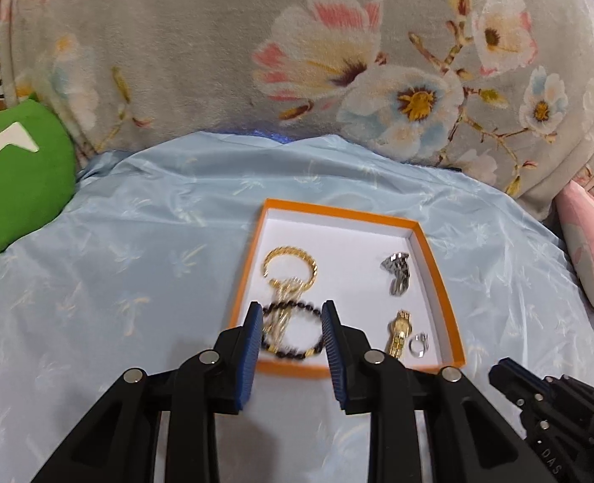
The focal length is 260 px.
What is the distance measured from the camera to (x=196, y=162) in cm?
34.5

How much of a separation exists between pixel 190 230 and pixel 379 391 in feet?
0.972

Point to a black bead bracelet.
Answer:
(291, 306)

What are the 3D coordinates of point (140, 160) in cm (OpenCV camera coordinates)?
(-25.3, -13.2, 35.1)

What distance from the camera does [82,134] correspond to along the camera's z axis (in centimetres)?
32.9

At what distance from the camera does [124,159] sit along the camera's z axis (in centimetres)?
37.5

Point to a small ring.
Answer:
(418, 344)

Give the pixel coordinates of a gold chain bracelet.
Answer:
(289,255)

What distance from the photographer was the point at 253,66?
30.5cm

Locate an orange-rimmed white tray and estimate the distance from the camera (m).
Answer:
[357,286], 0.273 m

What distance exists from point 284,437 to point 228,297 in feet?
0.468

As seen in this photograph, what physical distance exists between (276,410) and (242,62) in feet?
1.343

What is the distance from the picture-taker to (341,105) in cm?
36.3

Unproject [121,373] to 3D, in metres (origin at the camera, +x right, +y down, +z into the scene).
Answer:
(-0.148, 0.113, 0.161)

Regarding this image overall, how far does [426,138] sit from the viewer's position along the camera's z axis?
1.322 feet

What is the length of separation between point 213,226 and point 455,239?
0.348 m

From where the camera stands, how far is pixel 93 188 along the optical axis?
319 mm

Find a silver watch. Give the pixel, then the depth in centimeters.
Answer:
(397, 272), 28.6 centimeters

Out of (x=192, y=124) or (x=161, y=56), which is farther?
(x=192, y=124)

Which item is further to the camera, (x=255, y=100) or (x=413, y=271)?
(x=255, y=100)

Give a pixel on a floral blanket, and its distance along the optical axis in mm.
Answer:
[333, 72], 315 mm

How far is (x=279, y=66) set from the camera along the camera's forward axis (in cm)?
30.7

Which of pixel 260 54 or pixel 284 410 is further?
pixel 260 54
